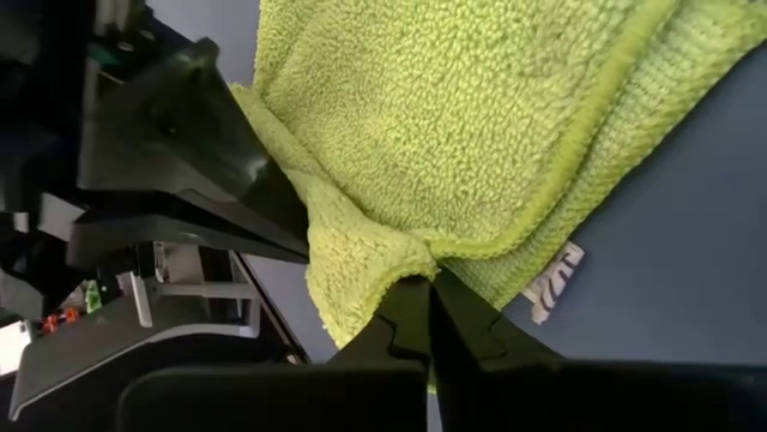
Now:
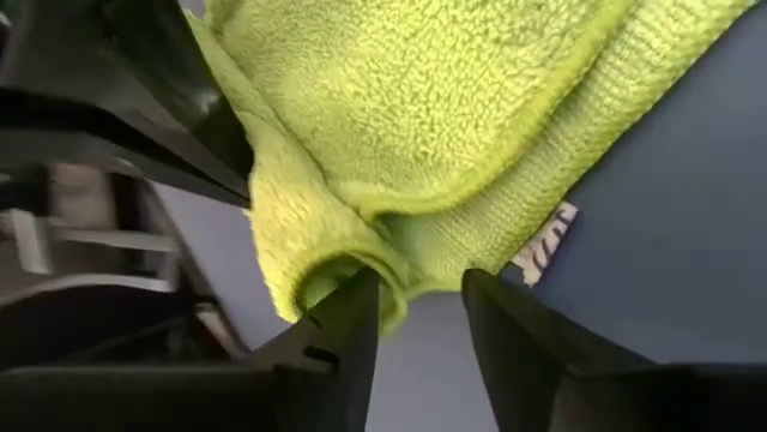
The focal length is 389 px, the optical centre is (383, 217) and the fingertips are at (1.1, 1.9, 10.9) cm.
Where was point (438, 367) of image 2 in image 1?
out of view
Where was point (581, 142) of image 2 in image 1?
[587, 183]
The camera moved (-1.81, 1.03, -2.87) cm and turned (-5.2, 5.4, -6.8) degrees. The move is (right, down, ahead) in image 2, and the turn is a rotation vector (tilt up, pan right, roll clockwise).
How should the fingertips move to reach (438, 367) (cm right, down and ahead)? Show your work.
In image 1: out of view, so can't triangulate
Depth ~ 14.0 cm
Right of the camera = (x - centre x) * depth / focal length = (438 - 383) * 14.0 / 389 = 2.0 cm
Down from the camera = (y - centre y) * depth / focal length = (367 - 217) * 14.0 / 389 = 5.4 cm
From the fingertips = (right, down, depth) - fingertips = (2.0, 5.4, 14.0) - (1.1, 1.9, 10.9) = (0.9, 3.5, 3.1) cm
Would closing now pinch that exact spot? no
